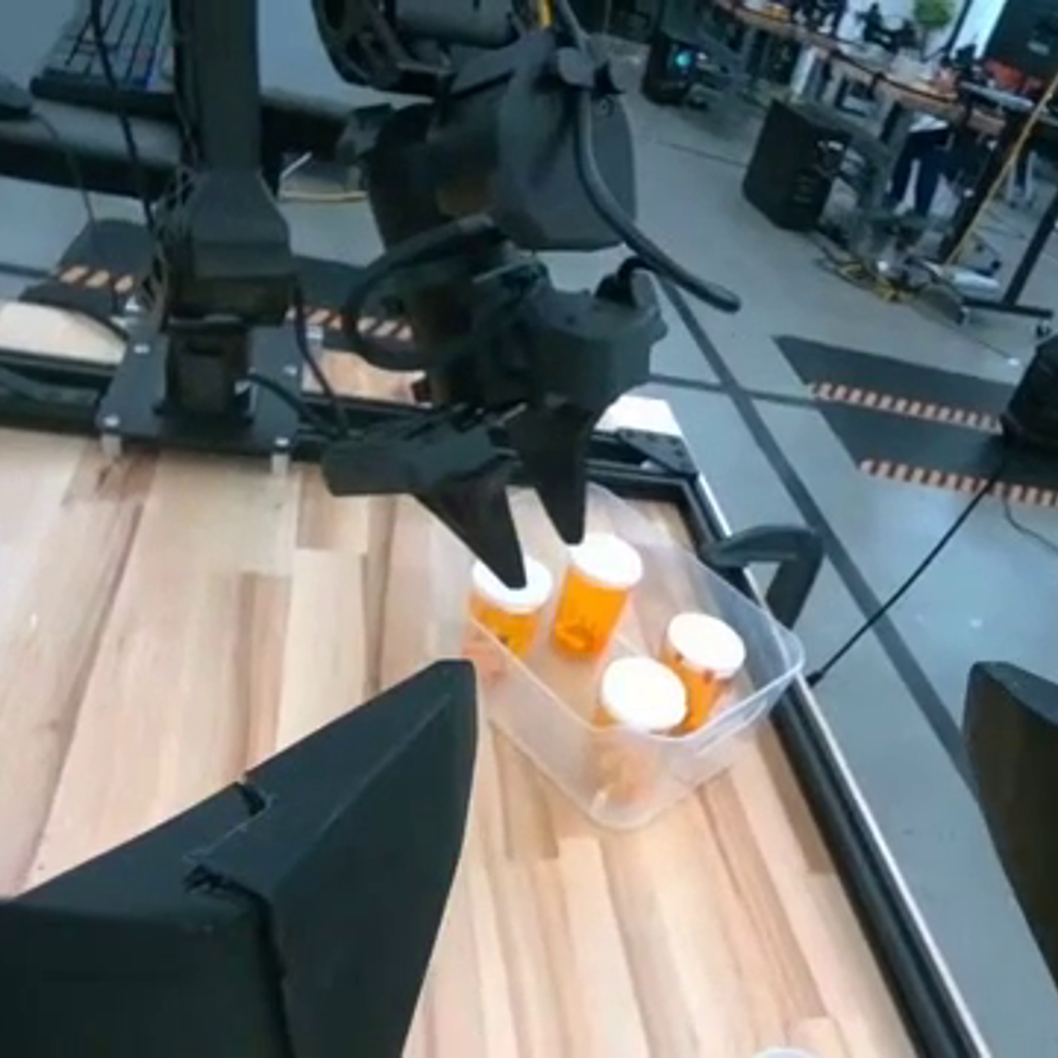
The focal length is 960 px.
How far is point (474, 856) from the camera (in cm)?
46.6
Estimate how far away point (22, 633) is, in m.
0.495
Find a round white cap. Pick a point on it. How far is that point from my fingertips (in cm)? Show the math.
Where the fingertips would meet: at (735, 695), depth: about 10.9 cm
Round white cap: at (639, 692), depth: about 49.4 cm
Forward = object depth - fingertip depth = 49.4 - 10.9 = 38.5 cm
Right of the fingertips: about -1.2 cm
Down from the fingertips: about 6.4 cm
Straight-line distance = sqrt(forward^2 + right^2 + down^2) = sqrt(38.5^2 + (-1.2)^2 + 6.4^2) = 39.0 cm
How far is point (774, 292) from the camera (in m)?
4.093
